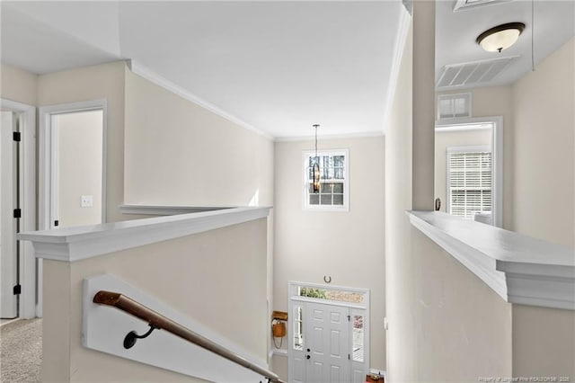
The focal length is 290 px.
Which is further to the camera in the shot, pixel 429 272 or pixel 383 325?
pixel 383 325

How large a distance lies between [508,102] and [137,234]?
4.01m

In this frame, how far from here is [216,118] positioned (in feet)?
14.5

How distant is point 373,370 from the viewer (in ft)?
18.7

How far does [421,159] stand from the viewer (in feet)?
5.83

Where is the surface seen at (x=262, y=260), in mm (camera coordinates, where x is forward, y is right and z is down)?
(2730, -229, 637)

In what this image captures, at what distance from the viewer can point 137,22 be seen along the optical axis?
226 centimetres

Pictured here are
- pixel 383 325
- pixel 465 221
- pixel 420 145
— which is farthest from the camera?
pixel 383 325

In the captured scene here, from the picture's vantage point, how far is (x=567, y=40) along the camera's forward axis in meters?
2.40

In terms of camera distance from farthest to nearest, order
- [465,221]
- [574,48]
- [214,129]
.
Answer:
[214,129] → [574,48] → [465,221]

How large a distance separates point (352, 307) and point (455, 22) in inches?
207

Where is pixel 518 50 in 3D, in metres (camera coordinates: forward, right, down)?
(2.64, 2.08, -1.26)

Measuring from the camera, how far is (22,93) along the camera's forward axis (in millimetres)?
2980

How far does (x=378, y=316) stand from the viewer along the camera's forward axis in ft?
19.0

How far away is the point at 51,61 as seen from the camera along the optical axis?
2.83 metres

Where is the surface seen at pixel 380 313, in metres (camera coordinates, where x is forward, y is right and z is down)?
(5.79, 1.83, 2.39)

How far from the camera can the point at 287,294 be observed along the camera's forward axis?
6.48 meters

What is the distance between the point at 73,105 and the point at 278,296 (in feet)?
17.0

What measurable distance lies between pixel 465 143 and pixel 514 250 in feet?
15.1

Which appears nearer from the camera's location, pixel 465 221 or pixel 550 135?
pixel 465 221

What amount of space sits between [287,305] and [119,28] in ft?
18.8

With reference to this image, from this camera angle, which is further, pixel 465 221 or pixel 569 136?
pixel 569 136

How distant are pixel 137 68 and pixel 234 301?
2422mm
